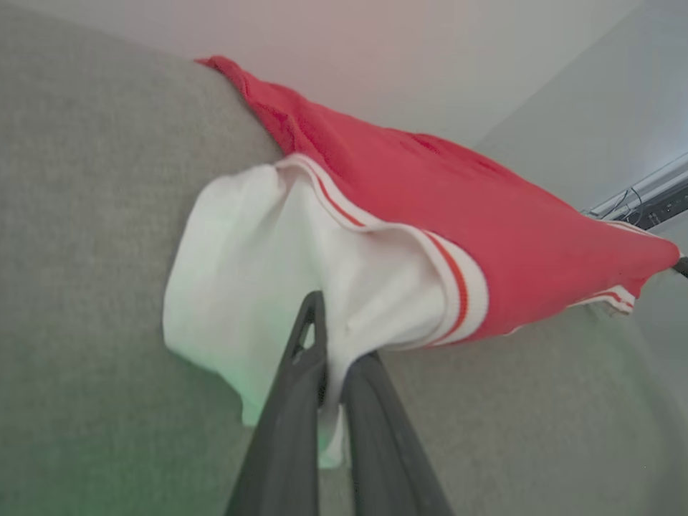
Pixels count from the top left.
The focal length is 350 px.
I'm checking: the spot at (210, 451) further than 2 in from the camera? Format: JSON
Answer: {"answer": true}
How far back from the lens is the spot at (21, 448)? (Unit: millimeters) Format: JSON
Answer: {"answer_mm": 103}
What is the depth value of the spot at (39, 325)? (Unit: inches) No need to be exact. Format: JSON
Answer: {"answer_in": 5}
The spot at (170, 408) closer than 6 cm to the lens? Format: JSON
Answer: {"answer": false}
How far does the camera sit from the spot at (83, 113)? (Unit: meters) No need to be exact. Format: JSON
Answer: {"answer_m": 0.19}
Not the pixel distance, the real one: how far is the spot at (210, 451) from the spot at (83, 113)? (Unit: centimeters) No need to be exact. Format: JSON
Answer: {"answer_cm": 19}
